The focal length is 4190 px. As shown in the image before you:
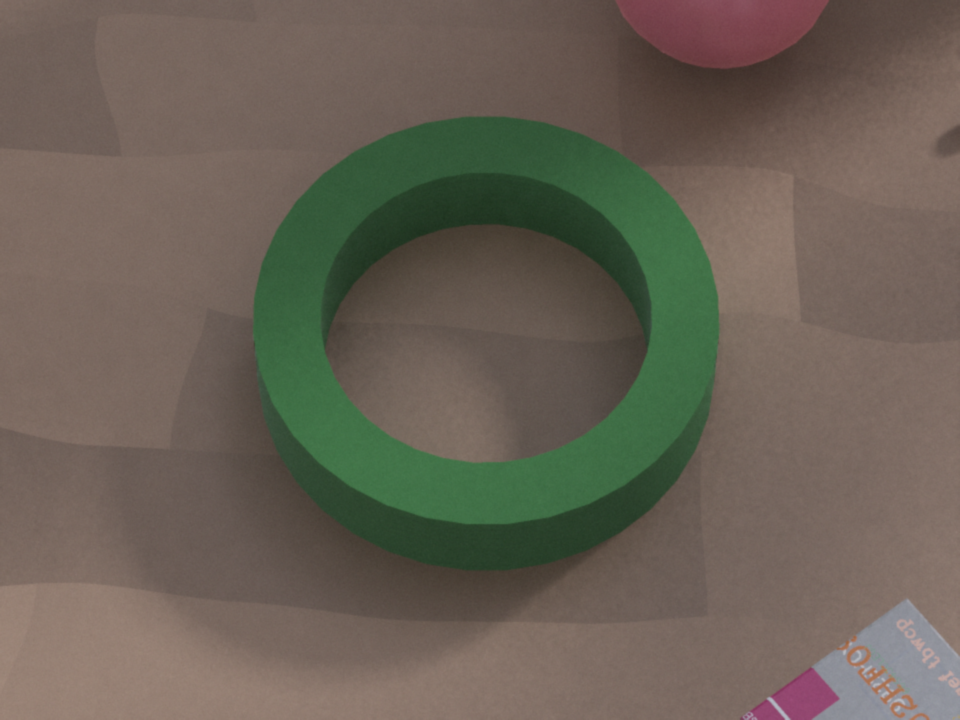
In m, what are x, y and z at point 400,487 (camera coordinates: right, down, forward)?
(-0.018, 0.029, 0.937)

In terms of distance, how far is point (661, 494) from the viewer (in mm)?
961

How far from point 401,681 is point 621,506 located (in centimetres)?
6.3

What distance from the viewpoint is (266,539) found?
95.8 cm

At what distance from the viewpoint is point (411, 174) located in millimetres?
976

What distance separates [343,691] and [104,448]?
8.3cm

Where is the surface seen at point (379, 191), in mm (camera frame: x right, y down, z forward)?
(-23, -39, 974)

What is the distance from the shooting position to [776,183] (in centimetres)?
100.3

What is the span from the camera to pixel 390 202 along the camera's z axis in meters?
0.975

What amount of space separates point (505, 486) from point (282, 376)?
0.058 metres

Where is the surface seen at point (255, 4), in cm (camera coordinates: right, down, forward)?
(-5.5, -8.7, 102.7)

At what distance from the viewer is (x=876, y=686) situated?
89.9 cm

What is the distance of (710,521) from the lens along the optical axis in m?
0.960

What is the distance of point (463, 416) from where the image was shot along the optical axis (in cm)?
97.3

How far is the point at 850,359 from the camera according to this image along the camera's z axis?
38.60 inches

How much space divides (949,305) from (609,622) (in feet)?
0.379

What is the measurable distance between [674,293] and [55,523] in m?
0.151

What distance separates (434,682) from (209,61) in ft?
0.571
